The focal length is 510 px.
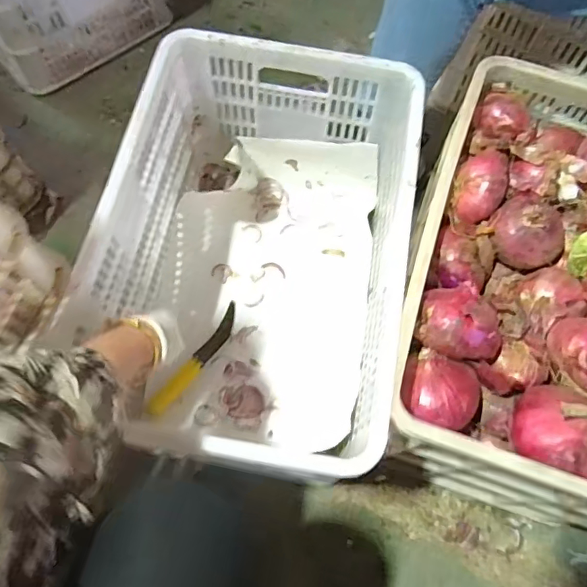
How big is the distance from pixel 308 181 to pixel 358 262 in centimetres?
16.7

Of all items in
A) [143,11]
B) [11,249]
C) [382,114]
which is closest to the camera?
[11,249]

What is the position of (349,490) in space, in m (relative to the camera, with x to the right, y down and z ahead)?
(0.084, 0.294, 0.752)

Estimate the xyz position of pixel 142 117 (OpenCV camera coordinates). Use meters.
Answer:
(-0.187, -0.218, 0.624)

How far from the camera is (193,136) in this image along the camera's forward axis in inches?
32.65

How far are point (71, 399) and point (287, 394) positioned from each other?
433 millimetres

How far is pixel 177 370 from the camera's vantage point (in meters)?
0.76

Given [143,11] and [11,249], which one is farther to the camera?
[143,11]

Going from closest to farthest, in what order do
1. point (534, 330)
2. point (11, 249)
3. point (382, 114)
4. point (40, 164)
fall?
point (11, 249), point (534, 330), point (382, 114), point (40, 164)

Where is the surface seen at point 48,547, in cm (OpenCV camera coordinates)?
(-14.6, 15.2, 30.2)

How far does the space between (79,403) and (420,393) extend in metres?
0.35

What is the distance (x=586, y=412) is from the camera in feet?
1.66

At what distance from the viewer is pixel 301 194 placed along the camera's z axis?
880 mm

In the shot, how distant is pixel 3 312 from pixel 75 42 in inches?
28.87

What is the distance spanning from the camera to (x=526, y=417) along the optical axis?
539 mm

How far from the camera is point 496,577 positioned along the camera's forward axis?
70.7cm

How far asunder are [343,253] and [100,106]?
570 millimetres

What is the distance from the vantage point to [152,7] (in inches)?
40.77

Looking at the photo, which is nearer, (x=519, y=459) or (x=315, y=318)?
(x=519, y=459)

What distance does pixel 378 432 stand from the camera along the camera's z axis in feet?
1.60

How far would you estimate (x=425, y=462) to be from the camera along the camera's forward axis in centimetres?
66.5

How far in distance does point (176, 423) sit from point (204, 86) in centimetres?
50.1

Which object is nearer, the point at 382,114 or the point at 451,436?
the point at 451,436
